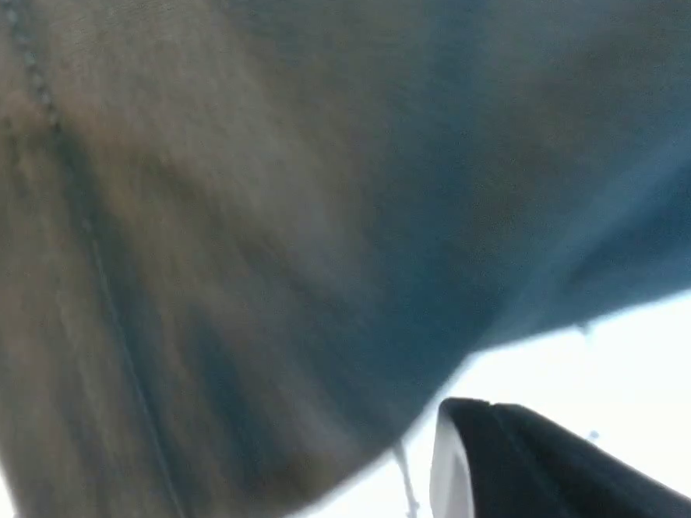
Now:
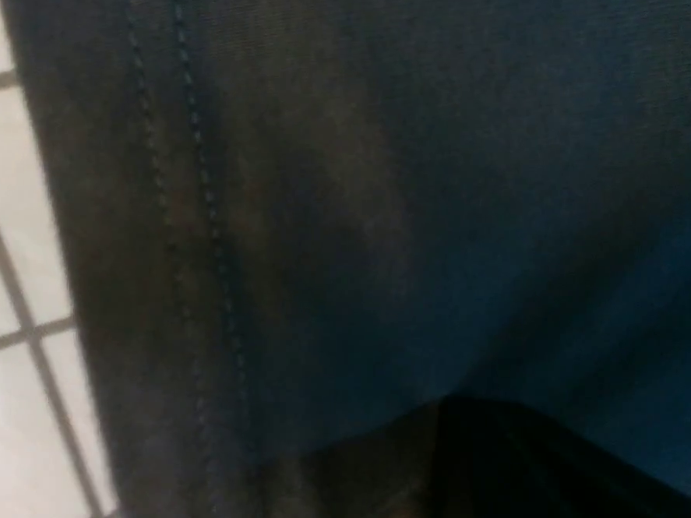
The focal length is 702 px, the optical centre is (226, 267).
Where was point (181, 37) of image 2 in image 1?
out of view
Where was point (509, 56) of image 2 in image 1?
out of view
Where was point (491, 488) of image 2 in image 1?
on the gripper
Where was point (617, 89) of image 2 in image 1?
out of view
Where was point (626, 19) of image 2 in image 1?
out of view
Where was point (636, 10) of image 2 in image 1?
out of view
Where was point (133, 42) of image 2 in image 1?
out of view
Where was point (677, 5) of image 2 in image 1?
out of view
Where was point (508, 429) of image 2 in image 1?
on the gripper
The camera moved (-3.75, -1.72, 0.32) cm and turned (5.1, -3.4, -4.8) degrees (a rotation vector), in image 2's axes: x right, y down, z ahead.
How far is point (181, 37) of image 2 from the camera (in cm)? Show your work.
In image 1: out of view, so can't triangulate
Estimated depth ≈ 9.9 cm
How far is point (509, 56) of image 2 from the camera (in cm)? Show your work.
In image 1: out of view, so can't triangulate
Estimated depth ≈ 10.2 cm
